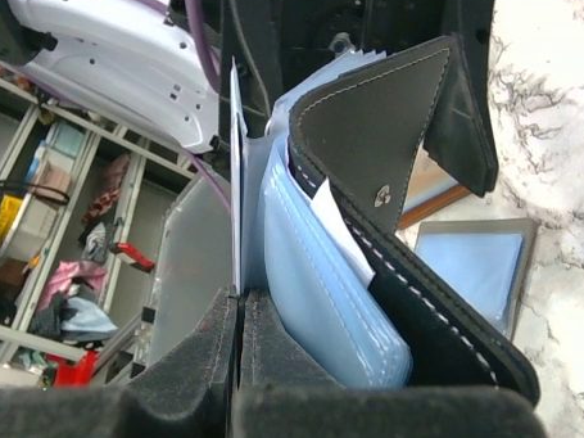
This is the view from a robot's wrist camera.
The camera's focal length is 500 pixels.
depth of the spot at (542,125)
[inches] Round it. Around 15 inches.
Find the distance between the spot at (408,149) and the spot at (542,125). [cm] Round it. Around 26 centimetres.
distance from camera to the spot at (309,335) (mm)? I'd estimate 103 millimetres.
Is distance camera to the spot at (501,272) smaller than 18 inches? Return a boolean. true
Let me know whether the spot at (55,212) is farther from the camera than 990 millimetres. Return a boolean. true
